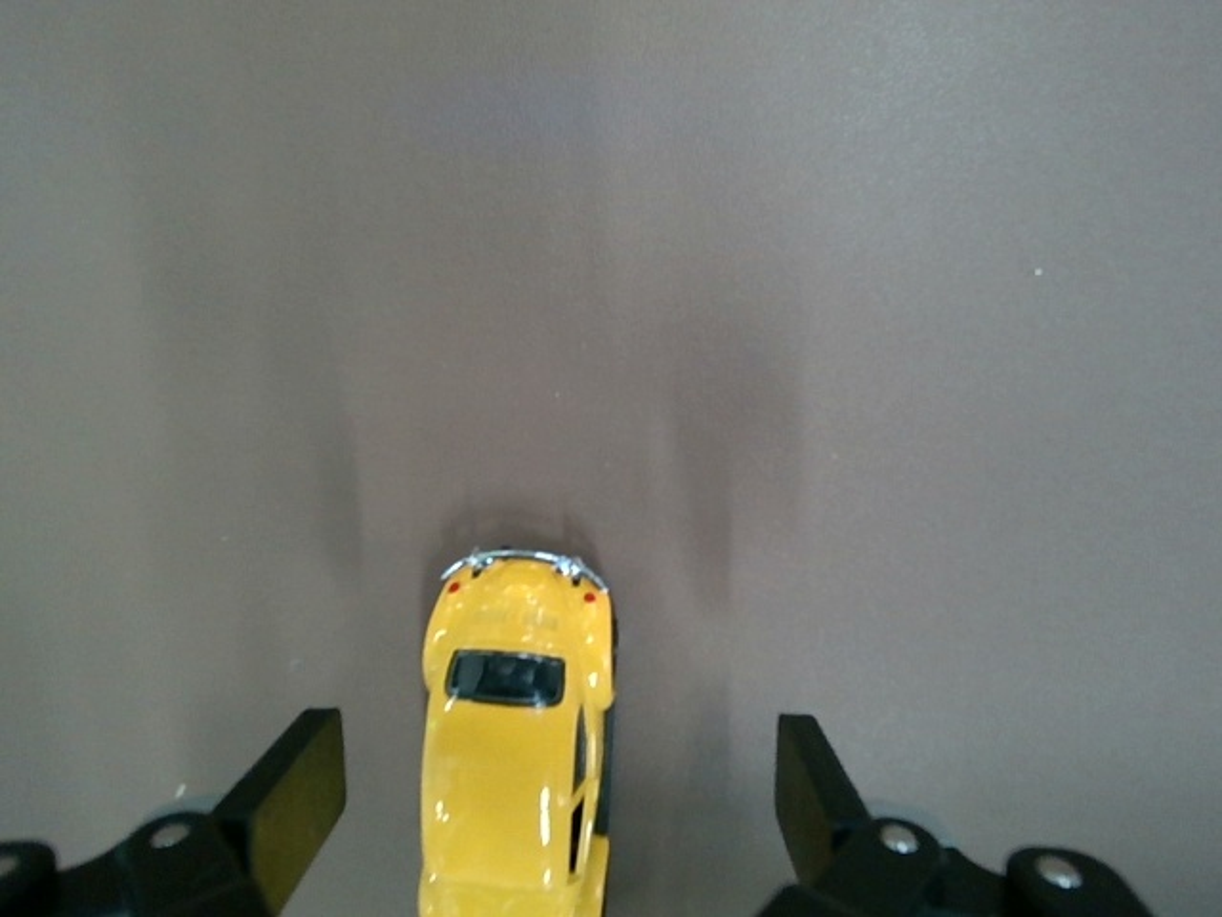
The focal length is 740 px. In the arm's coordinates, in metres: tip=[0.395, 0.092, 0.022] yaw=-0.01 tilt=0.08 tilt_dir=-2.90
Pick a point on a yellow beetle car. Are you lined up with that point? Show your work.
Yellow beetle car: at (516, 763)
Spot straight below the gripper: (567, 730)
Offset right in the picture ~ -0.009 m
Offset up in the picture ~ -0.003 m
Picture right, in the arm's axes = (cos(yaw), sin(yaw)) = (cos(-0.01), sin(-0.01)) = (1.000, -0.010)
Picture up, in the arm's axes = (-sin(yaw), cos(yaw)) = (0.010, 1.000)
Move = offset right * picture right + offset up * picture up = -0.009 * (1.000, -0.010) + (-0.003) * (0.010, 1.000) = (-0.009, -0.003) m
Target = tip + move = (0.395, 0.092) + (-0.009, -0.003) = (0.386, 0.089) m
Distance to move = sqrt((-0.009)**2 + (-0.003)**2) = 0.009 m
Lined up (within 0.02 m)? 0.009 < 0.02, so yes
